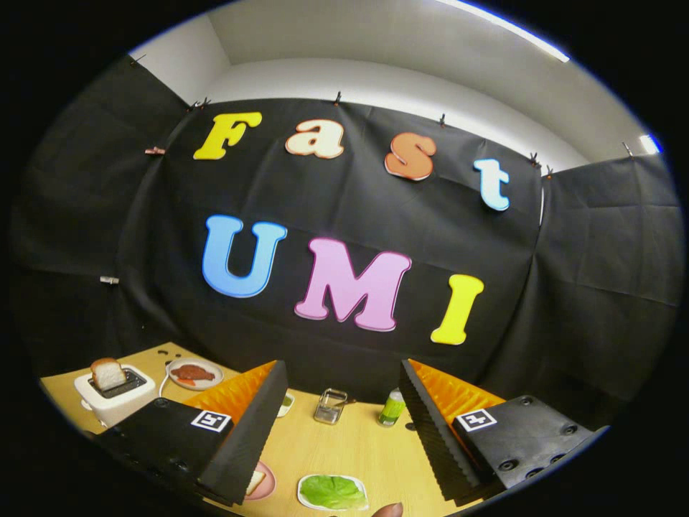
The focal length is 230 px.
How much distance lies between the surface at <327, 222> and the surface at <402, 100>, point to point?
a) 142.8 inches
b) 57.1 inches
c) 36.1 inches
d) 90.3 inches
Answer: c
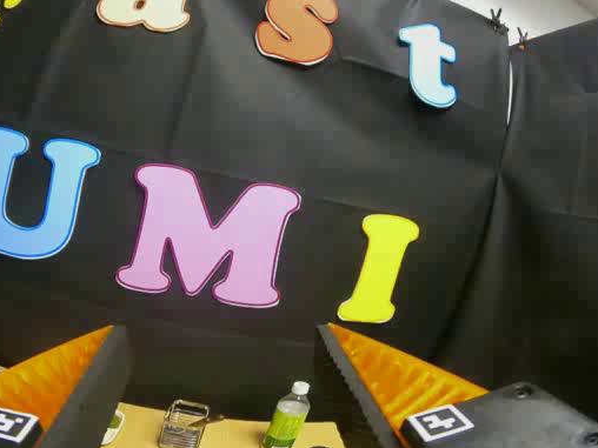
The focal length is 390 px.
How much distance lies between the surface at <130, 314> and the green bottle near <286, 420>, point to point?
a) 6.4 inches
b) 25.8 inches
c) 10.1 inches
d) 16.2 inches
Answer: d
